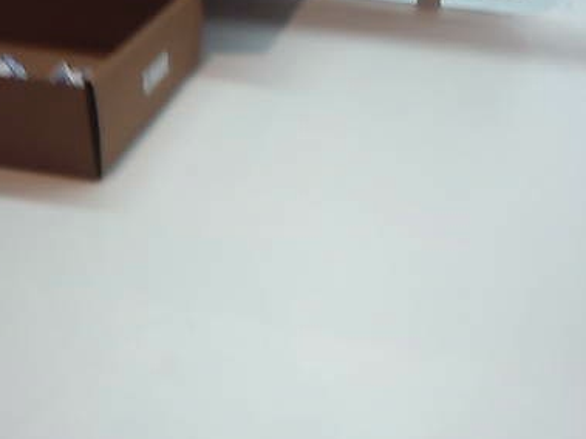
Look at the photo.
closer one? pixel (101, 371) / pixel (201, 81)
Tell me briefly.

pixel (101, 371)

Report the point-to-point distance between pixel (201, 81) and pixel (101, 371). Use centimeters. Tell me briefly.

Just about 28.9 centimetres.

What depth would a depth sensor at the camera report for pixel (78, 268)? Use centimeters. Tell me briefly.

Estimated at 33.5 centimetres.

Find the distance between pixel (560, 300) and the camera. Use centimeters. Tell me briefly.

33.2 centimetres.

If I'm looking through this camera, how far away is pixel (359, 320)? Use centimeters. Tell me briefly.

Estimated at 31.4 centimetres.

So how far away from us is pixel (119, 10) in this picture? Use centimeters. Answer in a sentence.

I'd say 53.6 centimetres.

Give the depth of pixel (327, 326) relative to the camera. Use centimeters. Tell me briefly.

About 30.9 centimetres.

